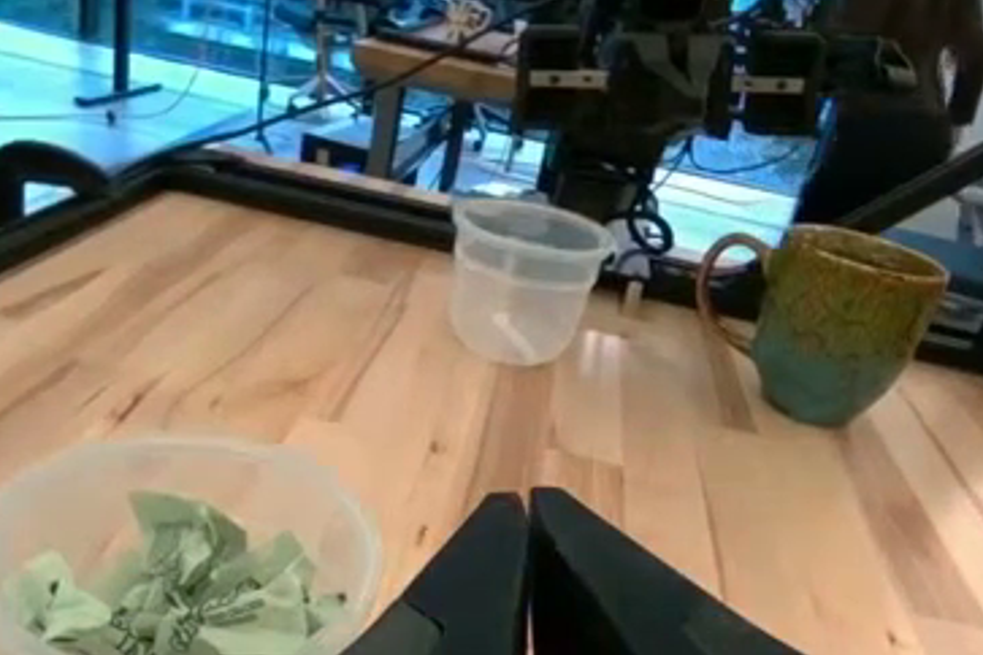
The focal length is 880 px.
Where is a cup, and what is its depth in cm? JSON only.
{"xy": [854, 288], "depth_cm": 52.0}
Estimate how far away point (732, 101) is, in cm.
55.0
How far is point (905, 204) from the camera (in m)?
0.692
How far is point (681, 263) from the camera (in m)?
0.764
